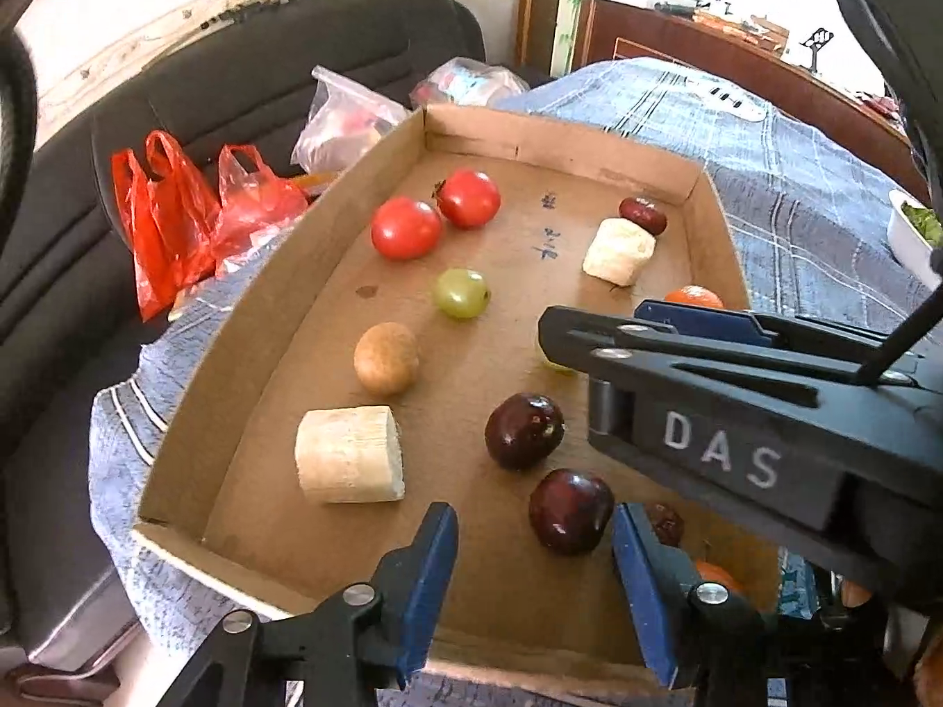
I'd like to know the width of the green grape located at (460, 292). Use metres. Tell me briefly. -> The green grape located at (460, 292) measures 0.025 m across.
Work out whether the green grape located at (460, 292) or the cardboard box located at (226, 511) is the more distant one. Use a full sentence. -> When the green grape located at (460, 292) and the cardboard box located at (226, 511) are compared by camera distance, the farther is the green grape.
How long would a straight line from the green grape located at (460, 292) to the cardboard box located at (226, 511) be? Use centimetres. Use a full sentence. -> Between the green grape located at (460, 292) and the cardboard box located at (226, 511), the distance is 13.2 cm.
